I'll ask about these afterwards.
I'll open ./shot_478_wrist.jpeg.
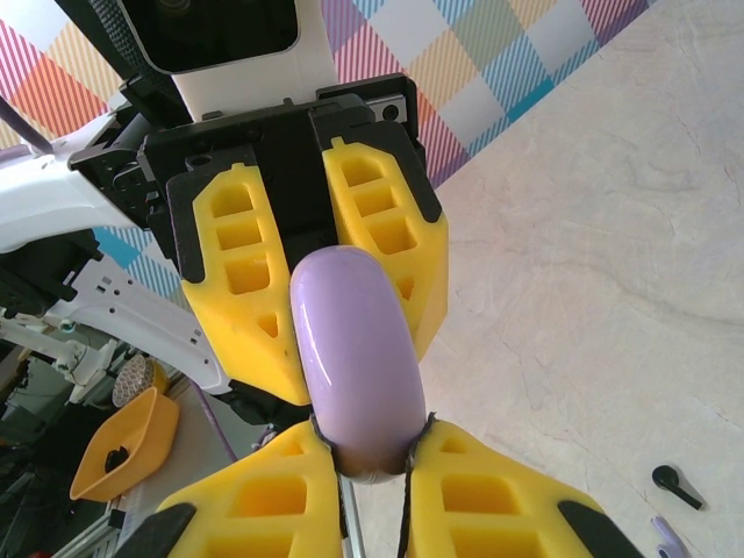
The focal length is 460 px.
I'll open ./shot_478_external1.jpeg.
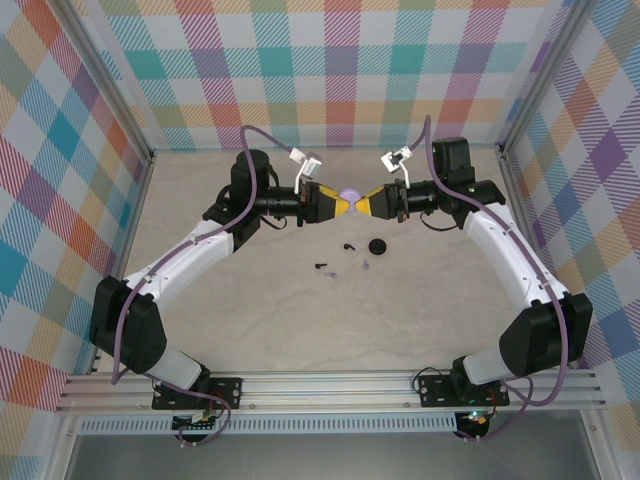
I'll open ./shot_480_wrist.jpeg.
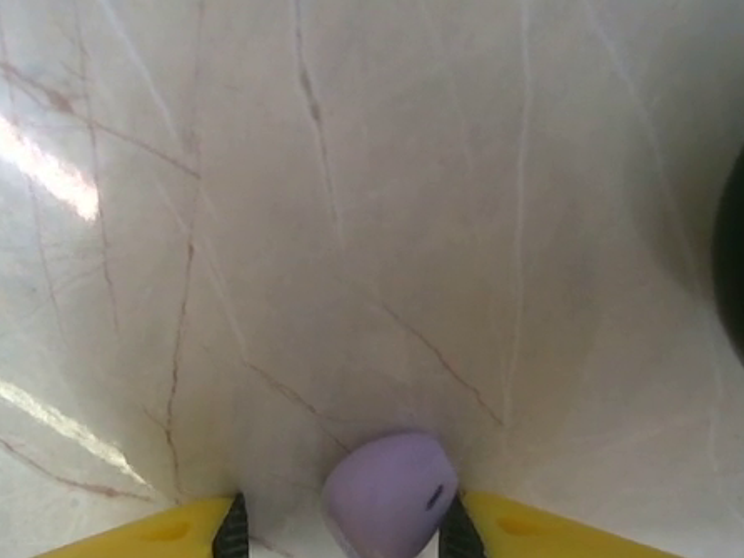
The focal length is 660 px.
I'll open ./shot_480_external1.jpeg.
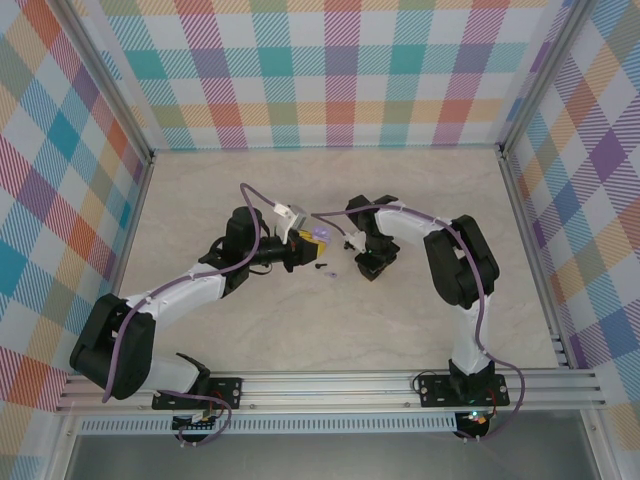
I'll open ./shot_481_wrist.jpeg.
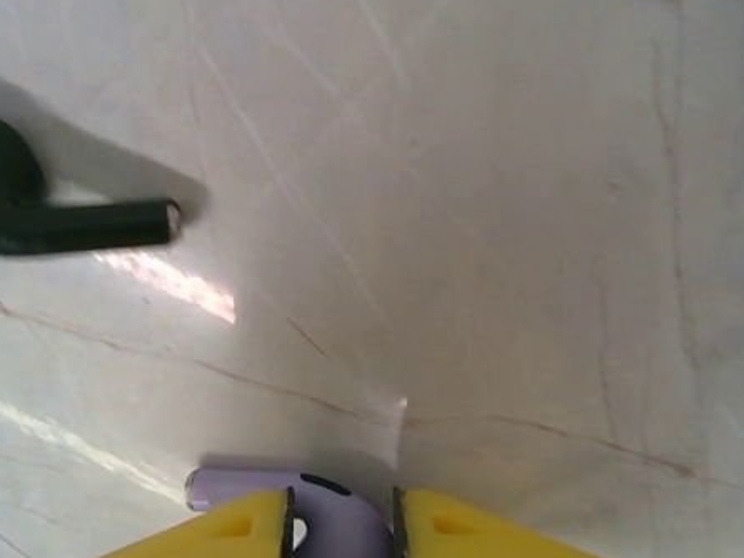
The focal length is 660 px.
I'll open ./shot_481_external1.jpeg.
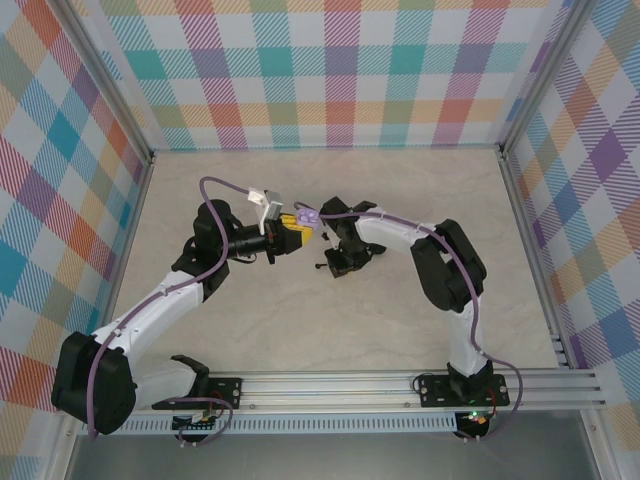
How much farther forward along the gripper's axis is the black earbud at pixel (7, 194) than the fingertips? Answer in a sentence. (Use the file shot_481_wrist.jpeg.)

Depth-wise, along the approach, the black earbud at pixel (7, 194) lies in front of the fingers by 0.006 m.

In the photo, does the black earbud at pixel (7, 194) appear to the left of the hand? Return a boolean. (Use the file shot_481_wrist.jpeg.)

true

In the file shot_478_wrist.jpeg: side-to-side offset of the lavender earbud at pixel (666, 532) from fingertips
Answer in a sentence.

The TCP must translate sideways to align with the lavender earbud at pixel (666, 532), by 0.201 m right.

